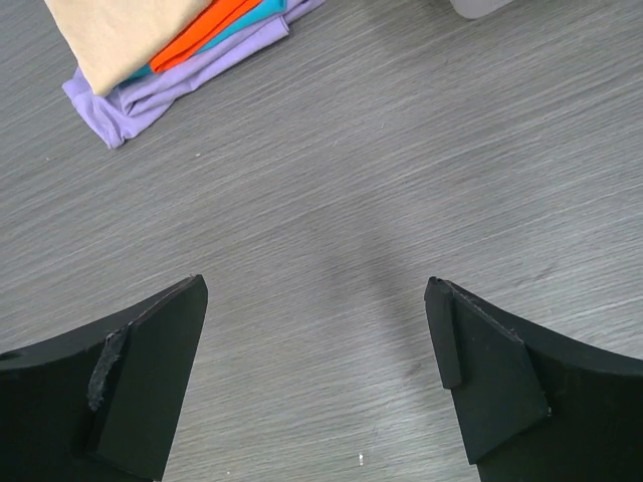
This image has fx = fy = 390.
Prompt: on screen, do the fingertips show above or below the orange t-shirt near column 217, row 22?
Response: below

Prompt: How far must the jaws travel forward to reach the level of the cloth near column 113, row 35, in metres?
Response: 0.24m

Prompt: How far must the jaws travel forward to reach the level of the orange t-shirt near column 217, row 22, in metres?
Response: 0.25m

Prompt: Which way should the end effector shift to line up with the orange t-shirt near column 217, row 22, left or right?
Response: left

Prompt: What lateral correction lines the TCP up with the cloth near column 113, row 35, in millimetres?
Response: left: 167mm

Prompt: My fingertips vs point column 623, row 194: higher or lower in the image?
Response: lower

